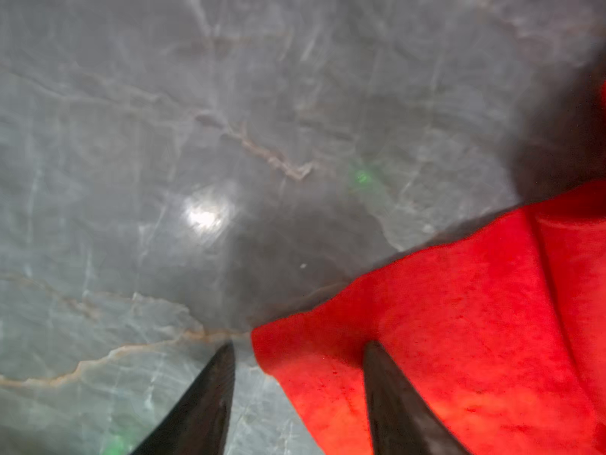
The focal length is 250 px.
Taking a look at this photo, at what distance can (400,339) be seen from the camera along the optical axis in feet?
0.306

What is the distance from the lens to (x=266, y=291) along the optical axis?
0.289 ft

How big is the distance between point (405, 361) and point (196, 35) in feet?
0.386

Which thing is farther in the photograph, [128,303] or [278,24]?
[128,303]

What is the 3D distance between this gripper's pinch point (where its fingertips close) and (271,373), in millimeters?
11

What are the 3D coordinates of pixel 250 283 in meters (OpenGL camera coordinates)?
(-0.018, -0.018, -0.087)

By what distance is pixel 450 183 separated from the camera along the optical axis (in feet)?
0.256

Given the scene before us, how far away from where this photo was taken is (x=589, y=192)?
0.077m

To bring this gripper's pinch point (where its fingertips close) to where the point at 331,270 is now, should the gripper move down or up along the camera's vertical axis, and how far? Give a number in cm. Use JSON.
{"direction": "up", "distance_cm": 3.4}

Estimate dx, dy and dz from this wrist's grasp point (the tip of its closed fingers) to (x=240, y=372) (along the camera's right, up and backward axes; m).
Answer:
(-0.022, -0.004, -0.004)

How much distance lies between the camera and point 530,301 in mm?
89

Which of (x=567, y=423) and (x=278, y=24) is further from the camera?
(x=567, y=423)

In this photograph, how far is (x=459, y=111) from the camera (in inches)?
2.81

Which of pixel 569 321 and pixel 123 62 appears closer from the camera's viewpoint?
pixel 123 62

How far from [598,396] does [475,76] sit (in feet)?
0.397

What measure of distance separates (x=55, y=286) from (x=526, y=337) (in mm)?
165

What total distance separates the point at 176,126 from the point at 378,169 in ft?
0.194

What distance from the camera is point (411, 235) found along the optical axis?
0.083 m

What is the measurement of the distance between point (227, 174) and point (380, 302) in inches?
2.51

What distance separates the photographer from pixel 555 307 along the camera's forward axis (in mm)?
89

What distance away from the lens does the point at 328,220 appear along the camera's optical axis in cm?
8.1

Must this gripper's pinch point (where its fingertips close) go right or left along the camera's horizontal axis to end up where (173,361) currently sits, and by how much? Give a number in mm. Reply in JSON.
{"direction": "left", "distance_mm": 47}

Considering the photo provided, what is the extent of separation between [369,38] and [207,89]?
0.044m

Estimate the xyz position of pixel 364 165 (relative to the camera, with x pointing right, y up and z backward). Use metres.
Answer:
(0.018, 0.017, -0.075)

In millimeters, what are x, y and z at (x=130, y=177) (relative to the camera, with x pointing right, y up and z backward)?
(-51, 14, -74)
